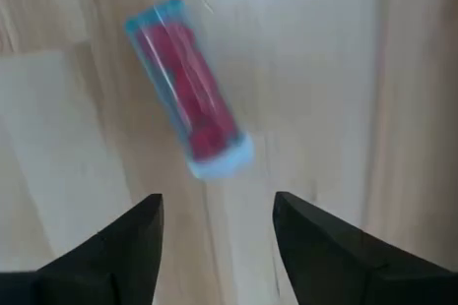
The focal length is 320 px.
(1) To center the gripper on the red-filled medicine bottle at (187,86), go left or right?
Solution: left
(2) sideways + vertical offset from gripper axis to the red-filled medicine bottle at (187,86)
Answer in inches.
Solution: left: 0.4, up: 1.4
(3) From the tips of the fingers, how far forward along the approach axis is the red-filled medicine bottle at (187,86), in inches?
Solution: 1.1
